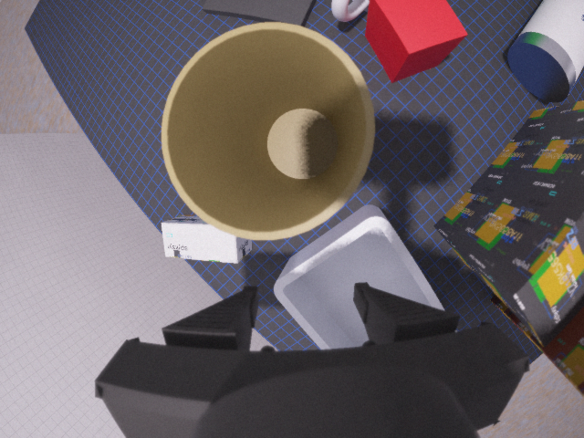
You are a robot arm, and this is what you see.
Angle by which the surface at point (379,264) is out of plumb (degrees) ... 90
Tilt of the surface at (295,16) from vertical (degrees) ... 90
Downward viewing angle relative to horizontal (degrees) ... 74
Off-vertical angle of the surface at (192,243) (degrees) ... 90
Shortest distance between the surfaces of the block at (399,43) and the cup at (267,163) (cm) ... 4
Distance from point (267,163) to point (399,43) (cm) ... 12
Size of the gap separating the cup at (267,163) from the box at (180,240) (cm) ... 4
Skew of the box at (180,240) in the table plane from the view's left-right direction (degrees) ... 1
